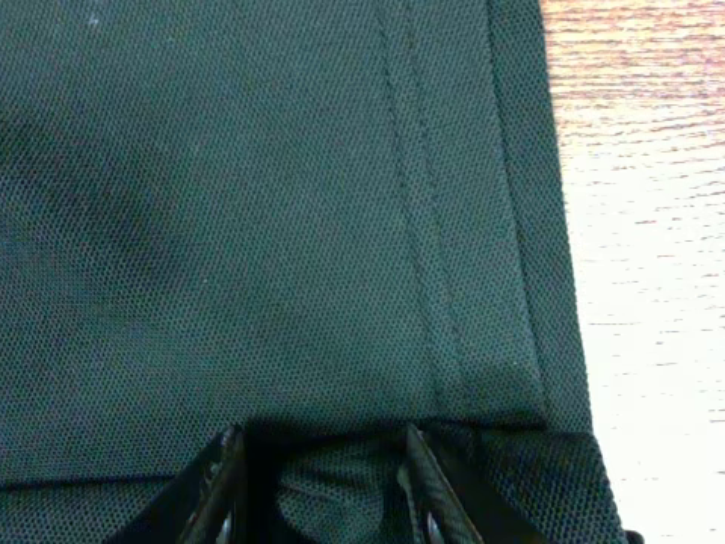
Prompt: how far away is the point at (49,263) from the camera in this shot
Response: 9.2 cm

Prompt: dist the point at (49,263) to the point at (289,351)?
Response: 5.0 cm

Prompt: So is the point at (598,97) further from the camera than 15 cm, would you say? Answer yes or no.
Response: no

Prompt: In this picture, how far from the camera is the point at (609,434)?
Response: 10.2 cm

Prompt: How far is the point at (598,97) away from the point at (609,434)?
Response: 6.8 cm

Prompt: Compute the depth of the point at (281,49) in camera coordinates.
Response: 9.2 cm

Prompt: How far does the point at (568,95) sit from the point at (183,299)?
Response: 8.4 cm

